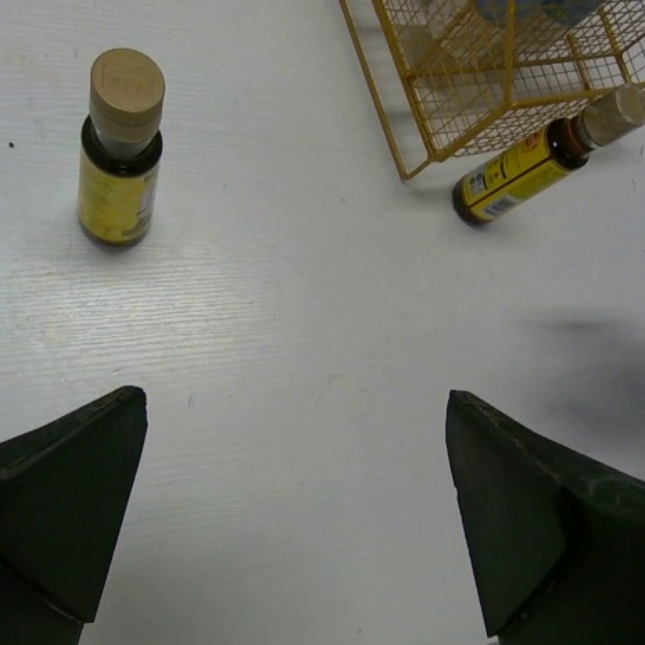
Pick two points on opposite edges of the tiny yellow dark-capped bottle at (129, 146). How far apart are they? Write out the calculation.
True size ≈ 3.5 cm
Endpoints: (82, 145), (161, 148)
Size in pixels = √((161 - 82)² + (148 - 145)²) = 79 px
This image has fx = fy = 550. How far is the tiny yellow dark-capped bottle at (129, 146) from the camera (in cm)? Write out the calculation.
Depth = focal length · true size / size in pixels = 550 · 3.5 / 79 = 24.4 cm
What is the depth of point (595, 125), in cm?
33.0
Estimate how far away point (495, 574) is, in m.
0.108
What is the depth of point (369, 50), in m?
0.442
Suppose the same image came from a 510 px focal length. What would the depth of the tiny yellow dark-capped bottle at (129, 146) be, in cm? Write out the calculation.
Depth = focal length · true size / size in pixels = 510 · 3.5 / 79 = 22.6 cm
